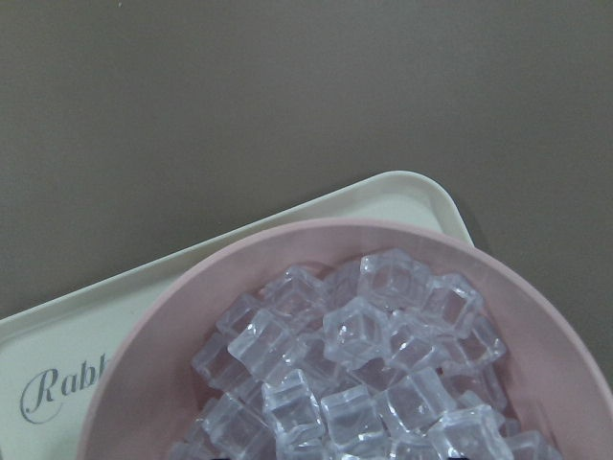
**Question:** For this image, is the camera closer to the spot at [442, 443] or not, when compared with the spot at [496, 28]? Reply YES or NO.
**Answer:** YES

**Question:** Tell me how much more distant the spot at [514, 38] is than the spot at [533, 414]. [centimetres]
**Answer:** 9.1 cm

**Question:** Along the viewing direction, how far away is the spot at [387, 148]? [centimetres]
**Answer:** 28.1 cm

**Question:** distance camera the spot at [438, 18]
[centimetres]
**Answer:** 29.6 cm

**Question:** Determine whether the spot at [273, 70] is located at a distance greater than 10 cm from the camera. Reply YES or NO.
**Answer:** YES

